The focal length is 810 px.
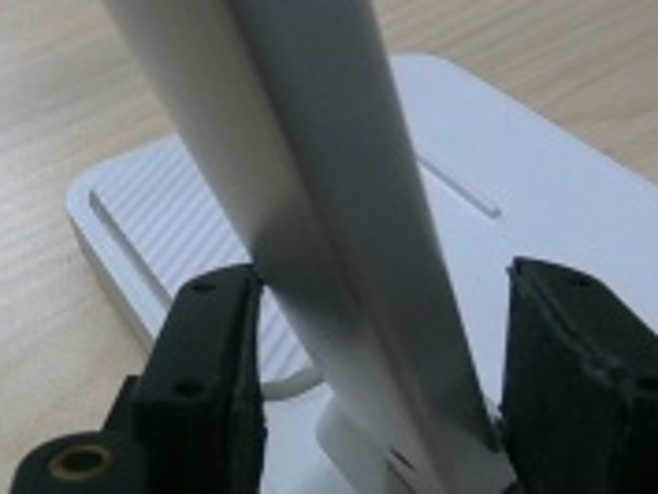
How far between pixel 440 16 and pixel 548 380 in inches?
9.18

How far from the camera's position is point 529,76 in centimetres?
26.4

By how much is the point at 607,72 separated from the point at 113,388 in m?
0.18

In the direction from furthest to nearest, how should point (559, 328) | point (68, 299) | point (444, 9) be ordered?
1. point (444, 9)
2. point (68, 299)
3. point (559, 328)

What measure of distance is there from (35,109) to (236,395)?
22.5cm

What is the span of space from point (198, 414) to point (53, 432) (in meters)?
0.12

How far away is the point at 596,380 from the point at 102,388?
13.4 cm

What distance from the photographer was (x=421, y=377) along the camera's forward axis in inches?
3.11

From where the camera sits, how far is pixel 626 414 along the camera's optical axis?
0.07 metres

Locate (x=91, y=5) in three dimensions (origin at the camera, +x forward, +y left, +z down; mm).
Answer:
(330, 97, -98)

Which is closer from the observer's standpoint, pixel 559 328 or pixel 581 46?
pixel 559 328

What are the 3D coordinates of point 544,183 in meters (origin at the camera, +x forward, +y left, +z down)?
(0.201, -0.053, -0.016)

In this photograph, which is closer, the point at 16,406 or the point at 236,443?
the point at 236,443

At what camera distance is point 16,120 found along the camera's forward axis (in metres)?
0.27

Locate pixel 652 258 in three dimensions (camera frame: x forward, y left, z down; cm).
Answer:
(18.1, -7.2, 0.3)

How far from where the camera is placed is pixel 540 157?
0.683 ft

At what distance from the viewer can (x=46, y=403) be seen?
181mm

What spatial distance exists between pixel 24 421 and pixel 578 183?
14.2cm

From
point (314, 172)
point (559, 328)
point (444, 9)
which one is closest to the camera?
point (314, 172)

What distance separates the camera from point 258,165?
0.221 feet

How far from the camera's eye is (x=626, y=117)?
24.3 centimetres

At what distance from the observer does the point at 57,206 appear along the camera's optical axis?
23.4 cm

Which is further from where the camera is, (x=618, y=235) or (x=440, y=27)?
(x=440, y=27)
